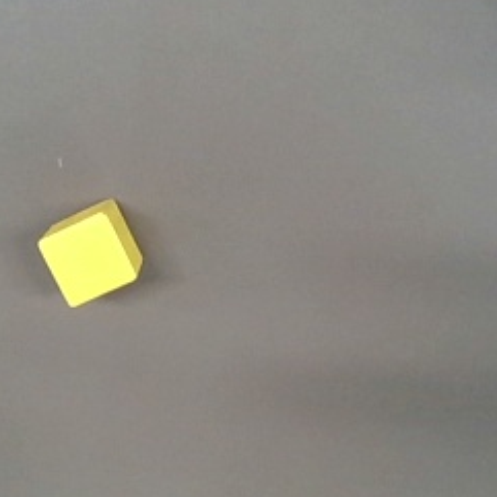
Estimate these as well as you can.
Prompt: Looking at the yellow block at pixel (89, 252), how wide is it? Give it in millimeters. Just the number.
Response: 57

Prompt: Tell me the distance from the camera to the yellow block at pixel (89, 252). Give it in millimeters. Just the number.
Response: 509

